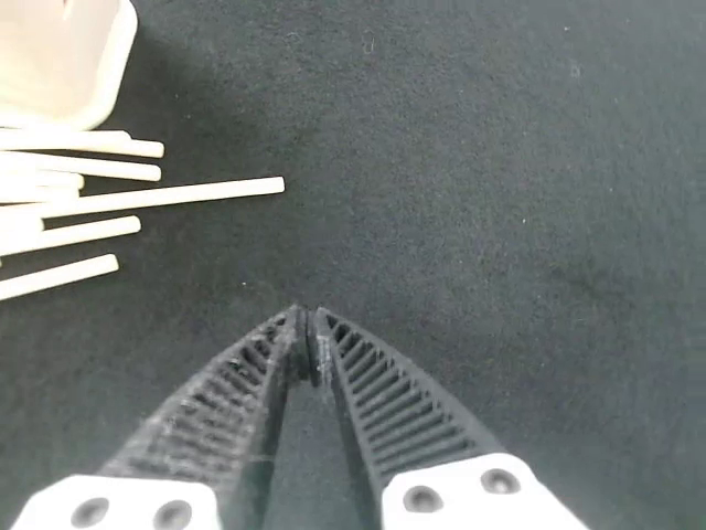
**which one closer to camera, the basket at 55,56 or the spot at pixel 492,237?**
Pretty sure it's the basket at 55,56.

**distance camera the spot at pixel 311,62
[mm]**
It's about 212 mm away.

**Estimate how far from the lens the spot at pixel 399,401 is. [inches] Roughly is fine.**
I'd estimate 4 in.

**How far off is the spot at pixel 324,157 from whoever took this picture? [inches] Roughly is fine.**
The depth is 8 in.

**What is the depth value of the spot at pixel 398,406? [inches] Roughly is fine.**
It's roughly 4 in from the lens.

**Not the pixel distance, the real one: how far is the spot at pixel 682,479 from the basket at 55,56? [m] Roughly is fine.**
I'd say 0.26 m.

